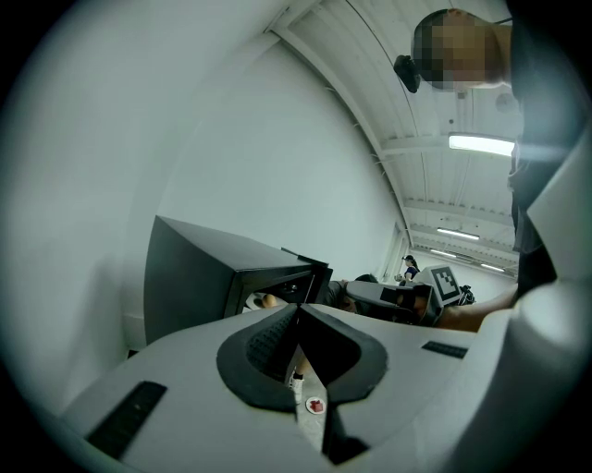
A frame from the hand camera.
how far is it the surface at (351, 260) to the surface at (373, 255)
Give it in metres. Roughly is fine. 0.9 m
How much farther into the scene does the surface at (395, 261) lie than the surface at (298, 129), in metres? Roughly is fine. 3.0 m
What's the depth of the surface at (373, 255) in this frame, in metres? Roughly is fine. 2.5 m
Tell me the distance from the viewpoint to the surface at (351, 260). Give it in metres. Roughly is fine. 1.9 m
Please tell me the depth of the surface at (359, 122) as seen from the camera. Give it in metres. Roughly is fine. 1.4 m
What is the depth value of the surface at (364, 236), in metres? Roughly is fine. 2.1 m
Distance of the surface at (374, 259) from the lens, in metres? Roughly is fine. 2.6 m
